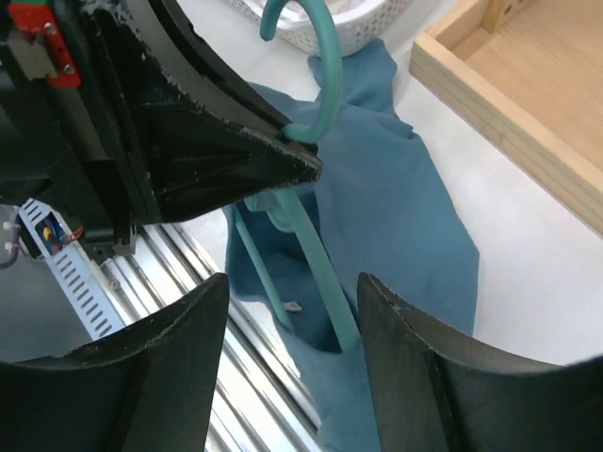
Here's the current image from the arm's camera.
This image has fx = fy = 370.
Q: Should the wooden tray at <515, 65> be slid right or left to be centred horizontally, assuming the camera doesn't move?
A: Left.
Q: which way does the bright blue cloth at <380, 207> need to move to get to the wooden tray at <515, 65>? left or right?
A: Right.
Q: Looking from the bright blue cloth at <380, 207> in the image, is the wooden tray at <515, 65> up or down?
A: Up.
